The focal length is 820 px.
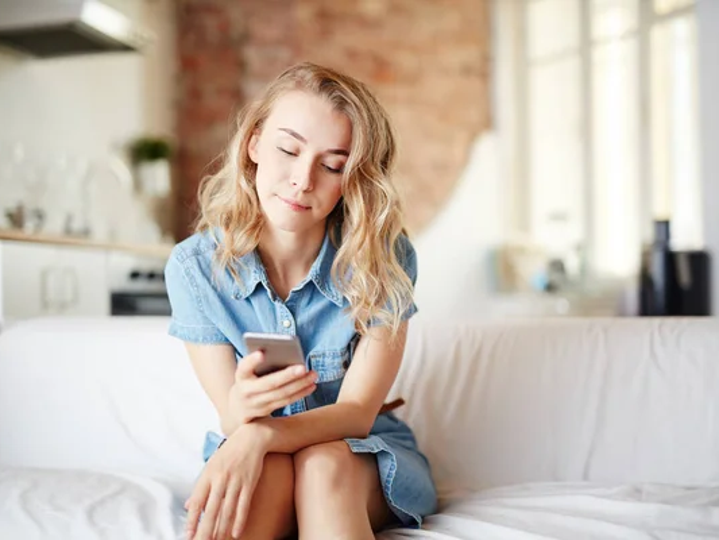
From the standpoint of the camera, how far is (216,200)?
1.44 metres

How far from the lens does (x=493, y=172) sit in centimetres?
490

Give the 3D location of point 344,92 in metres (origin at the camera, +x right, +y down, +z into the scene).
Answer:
(-0.02, -0.28, 1.32)

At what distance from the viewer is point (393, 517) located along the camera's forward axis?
1.35 meters

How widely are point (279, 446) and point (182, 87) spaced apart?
386 centimetres

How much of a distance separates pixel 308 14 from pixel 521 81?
4.49 ft

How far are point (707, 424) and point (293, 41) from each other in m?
3.52

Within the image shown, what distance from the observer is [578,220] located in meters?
4.75

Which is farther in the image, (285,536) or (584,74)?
(584,74)

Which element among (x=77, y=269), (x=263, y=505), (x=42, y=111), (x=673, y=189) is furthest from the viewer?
(x=673, y=189)

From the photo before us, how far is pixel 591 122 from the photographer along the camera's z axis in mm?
4661

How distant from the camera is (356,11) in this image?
4672 mm

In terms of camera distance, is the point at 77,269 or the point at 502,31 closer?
the point at 77,269

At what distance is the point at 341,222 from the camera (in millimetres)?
1474

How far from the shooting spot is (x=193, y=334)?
4.47ft

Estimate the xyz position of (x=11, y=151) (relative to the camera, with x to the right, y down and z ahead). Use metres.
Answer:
(-1.38, -0.47, 3.26)

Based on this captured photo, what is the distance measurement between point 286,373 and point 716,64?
6.96ft

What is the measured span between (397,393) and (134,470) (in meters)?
0.57

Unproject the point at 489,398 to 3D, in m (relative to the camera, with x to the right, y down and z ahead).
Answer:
(0.26, 0.26, 1.66)

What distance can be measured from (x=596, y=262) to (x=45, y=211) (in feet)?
9.65

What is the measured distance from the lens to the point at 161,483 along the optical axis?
152 centimetres

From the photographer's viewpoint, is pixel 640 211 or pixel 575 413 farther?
pixel 640 211

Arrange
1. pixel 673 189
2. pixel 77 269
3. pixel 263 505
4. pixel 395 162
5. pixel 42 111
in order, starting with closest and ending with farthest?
pixel 263 505, pixel 395 162, pixel 77 269, pixel 42 111, pixel 673 189
